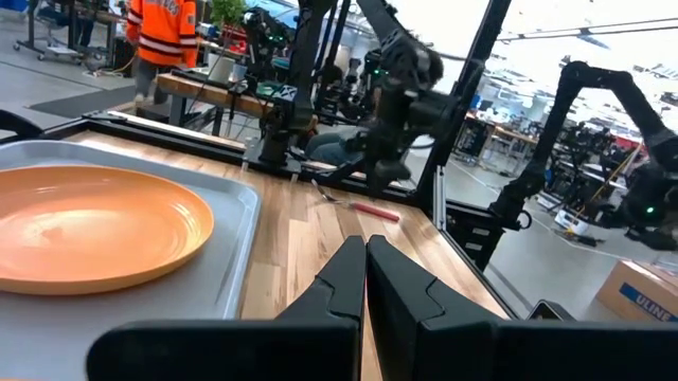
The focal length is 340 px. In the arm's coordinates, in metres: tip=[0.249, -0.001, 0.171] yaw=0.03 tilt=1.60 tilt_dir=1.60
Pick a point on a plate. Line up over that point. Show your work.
Plate: pixel (90, 224)
Going straight down, the gripper lands: below the picture
Offset right in the picture ≈ -0.259 m
Offset up in the picture ≈ 0.264 m
Picture right, in the arm's axes = (cos(yaw), sin(yaw)) = (cos(0.03), sin(0.03)) = (1.000, 0.030)
Picture up, in the arm's axes = (-sin(yaw), cos(yaw)) = (-0.030, 1.000)
Move = offset right × picture right + offset up × picture up = -0.259 × (1.000, 0.030) + 0.264 × (-0.030, 1.000) = (-0.267, 0.256) m
Target = tip + move = (0.249, -0.001) + (-0.267, 0.256) = (-0.018, 0.255) m
Distance to move = √((-0.267)² + 0.256²) = 0.370 m
Lined up before the move (within 0.02 m)? 0.370 ≥ 0.02, so no
